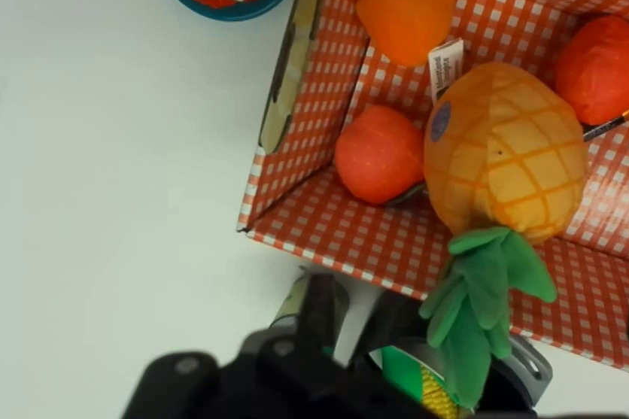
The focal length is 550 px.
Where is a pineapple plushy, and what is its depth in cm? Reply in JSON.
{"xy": [507, 162], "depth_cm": 25.0}
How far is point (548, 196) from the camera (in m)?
0.25
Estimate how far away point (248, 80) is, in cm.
34.9
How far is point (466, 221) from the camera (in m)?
0.27
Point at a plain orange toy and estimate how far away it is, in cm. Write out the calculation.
Pixel: (380, 142)
Edge pixels: (347, 187), (414, 125)
Size in the image = sqrt((414 - 347)^2 + (187 - 125)^2) = 91 px
Physical size: about 5.1 cm
Depth = focal length * physical size / size in the image = 550 * 5.1 / 91 = 30.8 cm
